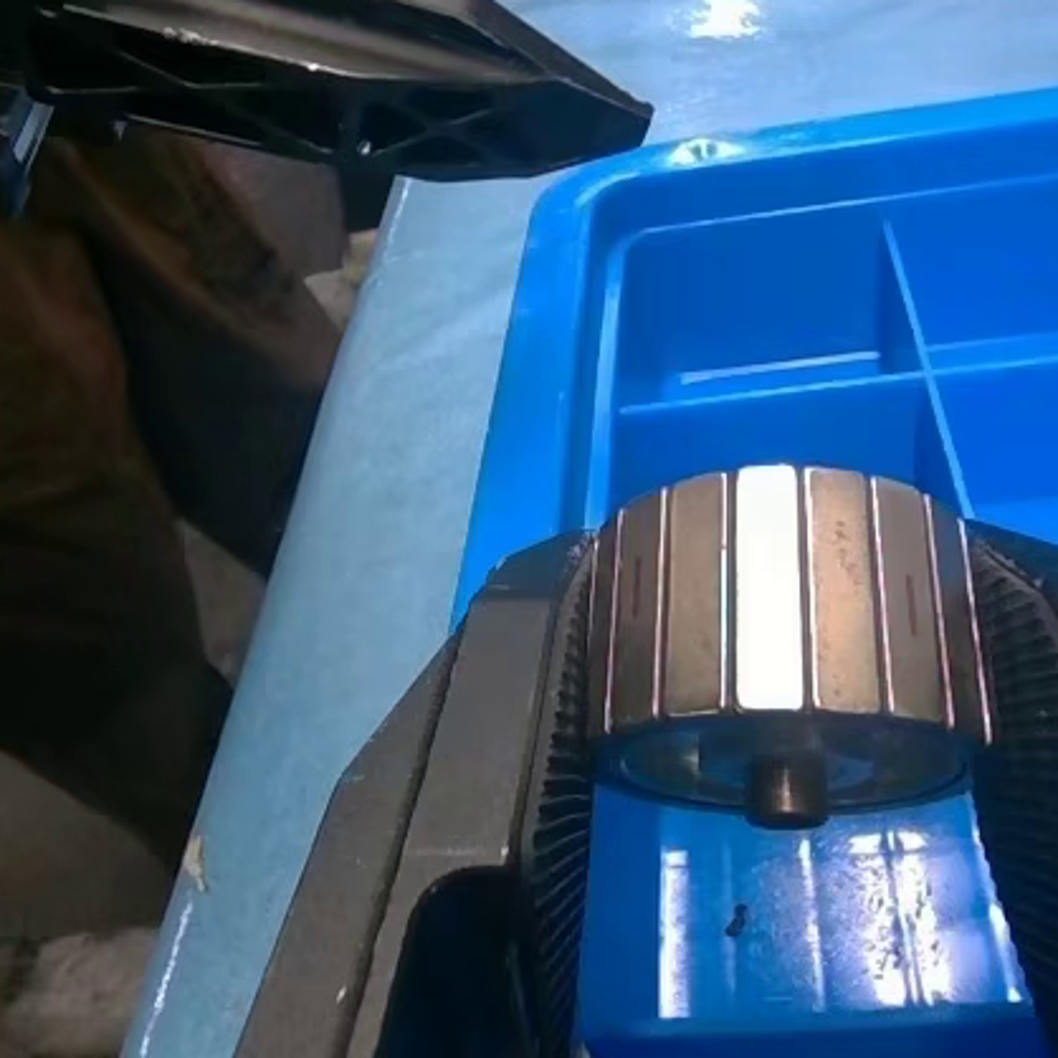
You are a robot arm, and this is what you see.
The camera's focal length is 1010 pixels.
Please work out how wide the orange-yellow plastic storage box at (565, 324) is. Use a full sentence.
The camera can't see the orange-yellow plastic storage box from here.
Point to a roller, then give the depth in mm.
(783, 672), 76 mm
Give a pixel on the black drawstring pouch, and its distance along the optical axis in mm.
I can't see the black drawstring pouch here.
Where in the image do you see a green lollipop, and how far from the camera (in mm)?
No green lollipop in view, so I can't say.
